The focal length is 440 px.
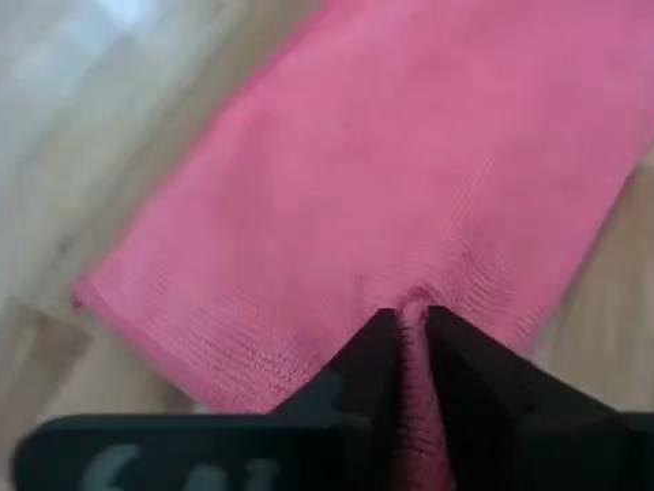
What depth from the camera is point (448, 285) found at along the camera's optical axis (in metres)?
0.123

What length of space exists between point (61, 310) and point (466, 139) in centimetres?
14.6

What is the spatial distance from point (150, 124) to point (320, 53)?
0.246 ft

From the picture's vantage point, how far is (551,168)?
0.137 m

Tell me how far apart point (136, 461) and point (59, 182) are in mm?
173

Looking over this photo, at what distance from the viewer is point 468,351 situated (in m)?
0.077

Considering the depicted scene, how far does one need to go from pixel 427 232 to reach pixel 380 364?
0.223ft

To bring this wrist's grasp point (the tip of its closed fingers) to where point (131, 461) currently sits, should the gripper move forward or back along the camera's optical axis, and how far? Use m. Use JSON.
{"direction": "back", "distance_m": 0.070}

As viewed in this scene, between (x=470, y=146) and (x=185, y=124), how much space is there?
112 mm

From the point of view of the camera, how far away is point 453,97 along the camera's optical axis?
157 mm

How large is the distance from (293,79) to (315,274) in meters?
0.084

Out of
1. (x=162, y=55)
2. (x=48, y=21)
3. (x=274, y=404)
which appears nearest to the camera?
(x=274, y=404)

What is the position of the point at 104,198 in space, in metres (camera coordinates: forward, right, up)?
(0.172, -0.082, 0.017)

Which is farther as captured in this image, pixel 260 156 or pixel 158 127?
pixel 158 127

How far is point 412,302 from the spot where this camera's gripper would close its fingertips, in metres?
0.014

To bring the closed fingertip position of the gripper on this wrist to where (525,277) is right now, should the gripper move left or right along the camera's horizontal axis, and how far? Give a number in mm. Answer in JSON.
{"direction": "right", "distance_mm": 37}

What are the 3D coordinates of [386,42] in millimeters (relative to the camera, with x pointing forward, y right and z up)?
(175, 24, 81)

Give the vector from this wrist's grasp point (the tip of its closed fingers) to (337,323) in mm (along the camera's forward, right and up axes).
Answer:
(16, -17, -2)

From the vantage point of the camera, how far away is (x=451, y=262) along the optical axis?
0.126 metres

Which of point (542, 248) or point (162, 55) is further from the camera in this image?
point (162, 55)

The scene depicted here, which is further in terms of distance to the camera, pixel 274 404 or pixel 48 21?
pixel 48 21

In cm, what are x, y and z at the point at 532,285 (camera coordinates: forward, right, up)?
(12.1, 5.9, -1.1)

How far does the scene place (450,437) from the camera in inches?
3.25

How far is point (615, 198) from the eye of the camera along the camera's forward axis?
13.1 centimetres

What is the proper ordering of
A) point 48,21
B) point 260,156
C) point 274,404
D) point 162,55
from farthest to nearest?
point 48,21, point 162,55, point 260,156, point 274,404

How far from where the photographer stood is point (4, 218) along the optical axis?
0.176m

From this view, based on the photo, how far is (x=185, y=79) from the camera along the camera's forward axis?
0.196 m
